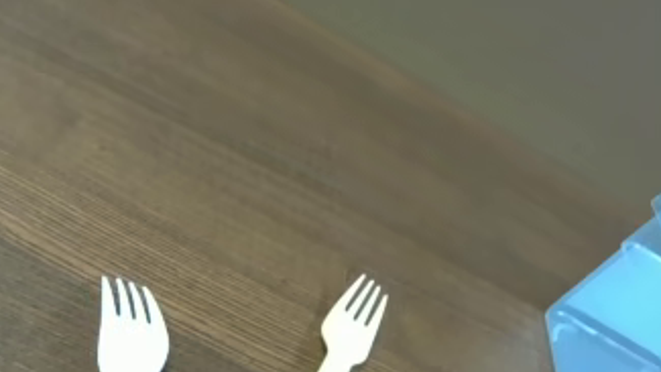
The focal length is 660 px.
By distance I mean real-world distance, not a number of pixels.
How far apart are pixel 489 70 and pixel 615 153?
14.1 cm

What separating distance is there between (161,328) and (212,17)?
0.997ft

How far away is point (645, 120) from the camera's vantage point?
61.7 cm

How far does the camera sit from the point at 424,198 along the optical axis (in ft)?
1.533

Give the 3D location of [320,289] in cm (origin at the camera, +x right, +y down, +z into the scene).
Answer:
(-0.6, 5.3, 34.0)

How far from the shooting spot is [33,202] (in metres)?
0.273

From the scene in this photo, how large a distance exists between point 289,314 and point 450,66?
0.351 meters

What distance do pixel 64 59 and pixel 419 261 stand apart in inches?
9.40

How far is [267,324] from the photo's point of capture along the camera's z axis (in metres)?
0.301

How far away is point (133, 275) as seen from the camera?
0.276m

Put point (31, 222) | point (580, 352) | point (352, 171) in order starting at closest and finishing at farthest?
point (31, 222), point (580, 352), point (352, 171)

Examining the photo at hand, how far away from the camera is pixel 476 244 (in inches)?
18.16

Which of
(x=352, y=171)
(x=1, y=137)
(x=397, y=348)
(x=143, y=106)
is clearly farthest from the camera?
(x=352, y=171)

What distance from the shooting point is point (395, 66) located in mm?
604

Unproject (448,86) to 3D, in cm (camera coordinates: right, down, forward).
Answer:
(9.9, -8.5, 61.3)

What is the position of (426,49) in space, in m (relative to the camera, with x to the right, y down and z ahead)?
(0.077, -0.114, 0.594)

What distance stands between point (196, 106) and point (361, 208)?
11.8cm

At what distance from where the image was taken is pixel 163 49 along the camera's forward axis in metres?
0.421

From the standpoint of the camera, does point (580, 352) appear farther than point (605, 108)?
No

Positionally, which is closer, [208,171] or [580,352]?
[208,171]

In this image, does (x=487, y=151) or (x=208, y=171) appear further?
(x=487, y=151)

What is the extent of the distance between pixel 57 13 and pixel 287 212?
0.184 m

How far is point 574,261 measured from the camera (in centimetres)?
52.7
